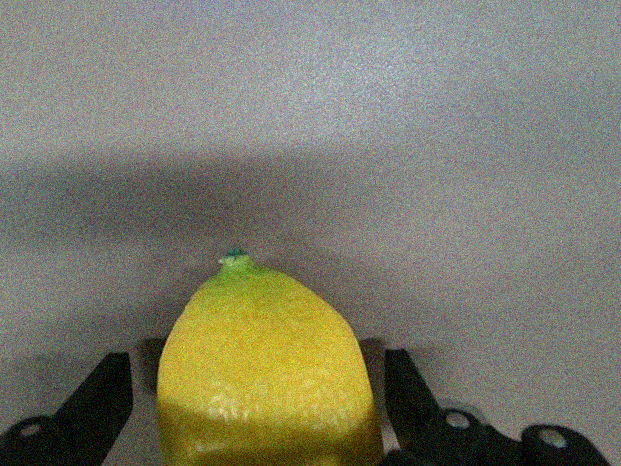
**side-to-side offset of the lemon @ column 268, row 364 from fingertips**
Right: 6 millimeters

